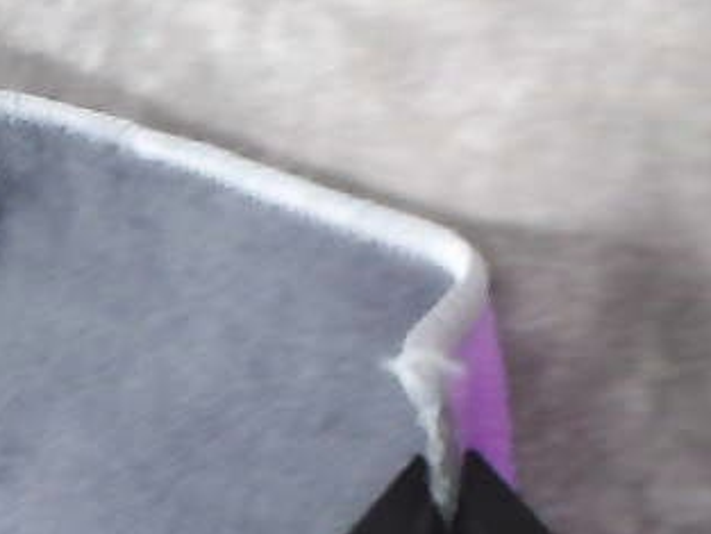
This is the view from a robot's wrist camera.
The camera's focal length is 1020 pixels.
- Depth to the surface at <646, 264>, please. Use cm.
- 12.8cm
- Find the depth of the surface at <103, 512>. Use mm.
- 205mm
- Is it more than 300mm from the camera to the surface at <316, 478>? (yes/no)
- No
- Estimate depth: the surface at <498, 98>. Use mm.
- 147mm
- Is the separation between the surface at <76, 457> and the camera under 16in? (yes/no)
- Yes
